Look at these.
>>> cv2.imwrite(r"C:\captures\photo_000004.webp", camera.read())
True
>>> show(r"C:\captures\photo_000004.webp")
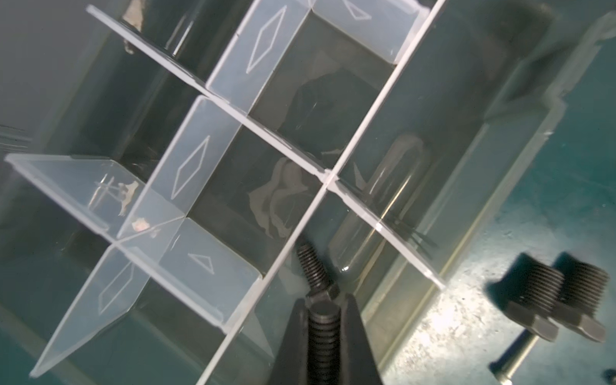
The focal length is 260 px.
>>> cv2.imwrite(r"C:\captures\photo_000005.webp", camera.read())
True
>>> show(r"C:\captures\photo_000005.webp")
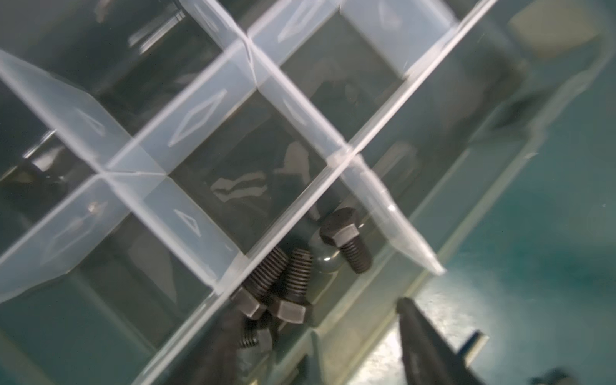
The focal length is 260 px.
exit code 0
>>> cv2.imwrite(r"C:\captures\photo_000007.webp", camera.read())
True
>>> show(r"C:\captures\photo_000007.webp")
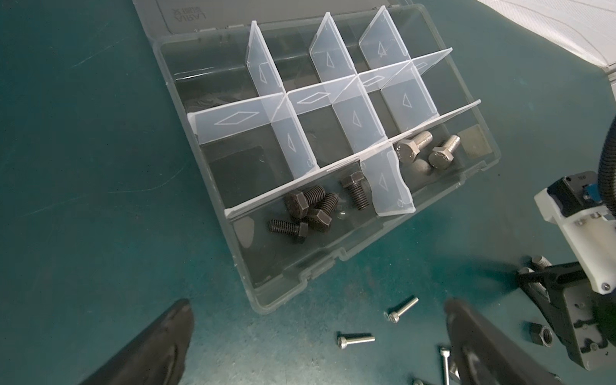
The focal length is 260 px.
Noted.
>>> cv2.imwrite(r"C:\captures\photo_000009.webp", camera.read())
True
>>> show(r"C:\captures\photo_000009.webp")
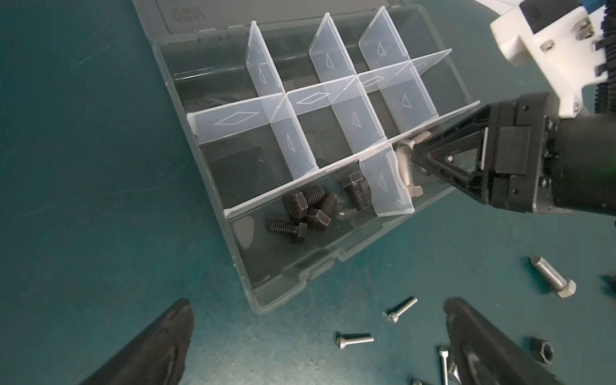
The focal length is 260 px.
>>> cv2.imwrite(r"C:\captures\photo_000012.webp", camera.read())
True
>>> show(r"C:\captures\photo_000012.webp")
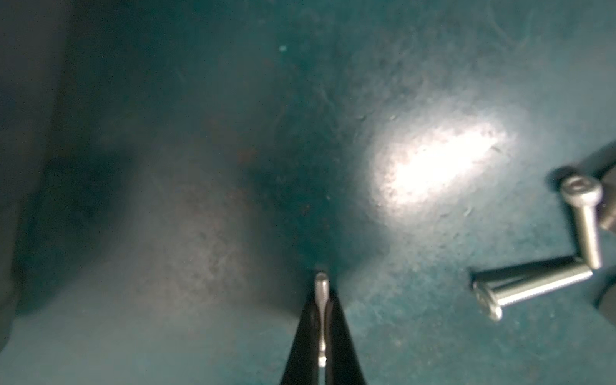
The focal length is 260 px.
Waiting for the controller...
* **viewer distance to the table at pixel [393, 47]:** 5.7 cm
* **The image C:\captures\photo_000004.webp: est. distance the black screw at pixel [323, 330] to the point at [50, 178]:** 14.1 cm
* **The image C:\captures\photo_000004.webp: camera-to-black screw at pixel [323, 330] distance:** 7.9 cm
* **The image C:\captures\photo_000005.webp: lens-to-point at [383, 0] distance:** 12.8 cm
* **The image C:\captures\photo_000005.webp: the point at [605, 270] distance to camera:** 17.6 cm
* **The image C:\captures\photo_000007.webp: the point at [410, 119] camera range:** 27.6 cm
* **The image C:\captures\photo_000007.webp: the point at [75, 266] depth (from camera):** 18.4 cm
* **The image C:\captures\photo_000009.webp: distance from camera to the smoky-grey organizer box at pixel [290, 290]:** 17.9 cm
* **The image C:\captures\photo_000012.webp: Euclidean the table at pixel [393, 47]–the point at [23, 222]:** 11.2 cm
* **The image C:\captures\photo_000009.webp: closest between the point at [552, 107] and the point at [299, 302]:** the point at [552, 107]
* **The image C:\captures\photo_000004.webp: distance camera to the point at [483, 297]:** 15.5 cm
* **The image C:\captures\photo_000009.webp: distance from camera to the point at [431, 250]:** 27.7 cm
